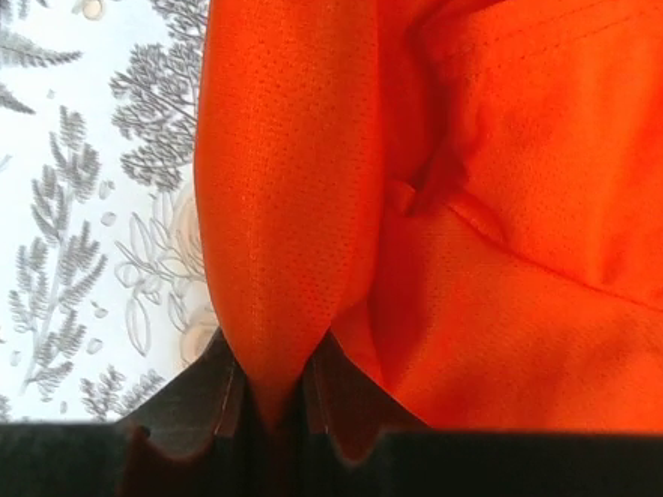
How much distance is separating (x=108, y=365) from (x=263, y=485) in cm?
13.4

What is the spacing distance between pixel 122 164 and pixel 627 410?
171mm

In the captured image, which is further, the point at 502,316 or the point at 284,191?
the point at 502,316

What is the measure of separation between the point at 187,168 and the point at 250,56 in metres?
0.11

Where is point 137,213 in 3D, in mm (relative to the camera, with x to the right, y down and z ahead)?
(-67, -12, 199)

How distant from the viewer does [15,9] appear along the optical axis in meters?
0.20

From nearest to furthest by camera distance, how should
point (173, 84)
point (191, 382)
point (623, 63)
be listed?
point (191, 382)
point (623, 63)
point (173, 84)

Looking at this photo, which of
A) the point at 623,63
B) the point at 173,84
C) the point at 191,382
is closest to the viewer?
the point at 191,382

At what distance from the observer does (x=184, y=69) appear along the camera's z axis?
19.0 cm

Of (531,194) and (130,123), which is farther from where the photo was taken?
(130,123)

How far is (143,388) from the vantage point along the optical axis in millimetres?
208

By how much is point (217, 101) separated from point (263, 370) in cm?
4.5

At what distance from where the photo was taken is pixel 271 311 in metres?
0.10

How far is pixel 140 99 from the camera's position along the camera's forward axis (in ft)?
0.64

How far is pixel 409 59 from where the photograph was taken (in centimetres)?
15.5

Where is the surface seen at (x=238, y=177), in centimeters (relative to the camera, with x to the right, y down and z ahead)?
(-1.5, -1.2, 9.6)

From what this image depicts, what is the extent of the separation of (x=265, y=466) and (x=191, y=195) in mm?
118

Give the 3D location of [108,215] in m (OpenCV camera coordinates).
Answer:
(-0.078, -0.012, 0.202)

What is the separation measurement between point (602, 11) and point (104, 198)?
16.0 cm

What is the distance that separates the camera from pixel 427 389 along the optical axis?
0.16 m

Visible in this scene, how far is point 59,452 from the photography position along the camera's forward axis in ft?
0.10

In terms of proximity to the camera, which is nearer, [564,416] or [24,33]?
[564,416]

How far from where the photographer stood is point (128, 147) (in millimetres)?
197
